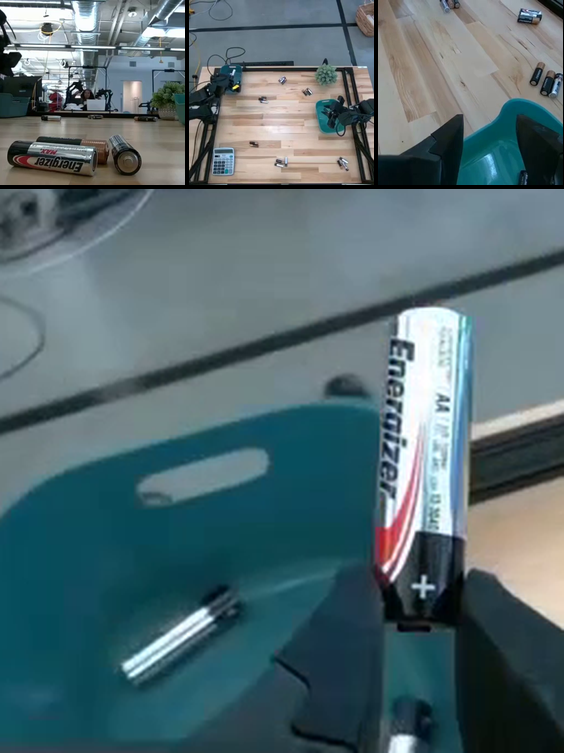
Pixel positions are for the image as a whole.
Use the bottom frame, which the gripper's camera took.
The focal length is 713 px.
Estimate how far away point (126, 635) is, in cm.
27.6
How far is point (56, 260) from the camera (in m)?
2.255
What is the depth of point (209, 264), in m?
2.128
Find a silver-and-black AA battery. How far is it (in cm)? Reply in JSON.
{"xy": [424, 455], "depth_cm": 10.9}
